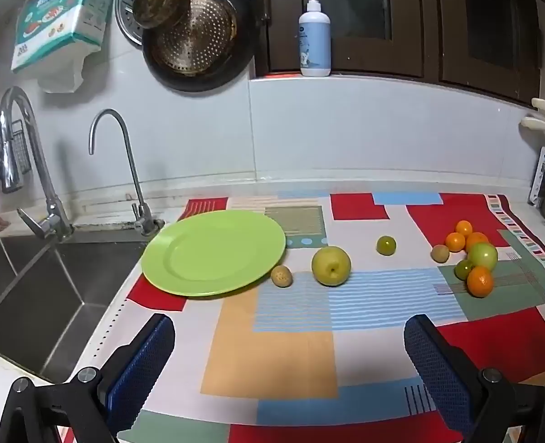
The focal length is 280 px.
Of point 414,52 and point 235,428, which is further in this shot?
point 414,52

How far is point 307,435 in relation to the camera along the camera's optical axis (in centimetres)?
17.9

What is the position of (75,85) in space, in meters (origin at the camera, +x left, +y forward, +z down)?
(0.428, 0.435, -0.298)

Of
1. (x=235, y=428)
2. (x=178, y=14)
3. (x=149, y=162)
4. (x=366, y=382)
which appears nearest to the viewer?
(x=235, y=428)

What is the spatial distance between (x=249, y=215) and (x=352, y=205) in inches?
7.74

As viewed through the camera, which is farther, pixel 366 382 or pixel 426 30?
pixel 426 30

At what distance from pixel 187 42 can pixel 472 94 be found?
583mm

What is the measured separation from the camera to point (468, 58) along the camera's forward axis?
44.8cm

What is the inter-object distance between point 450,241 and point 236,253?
1.106 ft

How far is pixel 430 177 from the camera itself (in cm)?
53.3

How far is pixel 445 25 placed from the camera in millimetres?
420

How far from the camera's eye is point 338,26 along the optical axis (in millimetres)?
474

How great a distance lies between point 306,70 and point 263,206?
28.0 centimetres

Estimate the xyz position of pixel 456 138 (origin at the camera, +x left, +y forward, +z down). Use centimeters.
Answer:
(-39.5, 49.0, -18.8)

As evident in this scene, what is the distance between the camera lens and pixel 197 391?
22.1cm

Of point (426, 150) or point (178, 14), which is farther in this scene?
point (426, 150)

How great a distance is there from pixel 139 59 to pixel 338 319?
58.7 centimetres

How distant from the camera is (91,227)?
57.3 cm

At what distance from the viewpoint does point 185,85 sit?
46.4 centimetres

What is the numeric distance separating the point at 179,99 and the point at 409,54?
0.495 metres

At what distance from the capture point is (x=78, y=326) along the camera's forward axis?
1.784 feet

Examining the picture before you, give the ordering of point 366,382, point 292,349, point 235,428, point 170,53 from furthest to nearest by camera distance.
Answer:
point 170,53 → point 292,349 → point 366,382 → point 235,428

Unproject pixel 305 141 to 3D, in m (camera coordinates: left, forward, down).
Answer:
(-0.063, 0.531, -0.159)
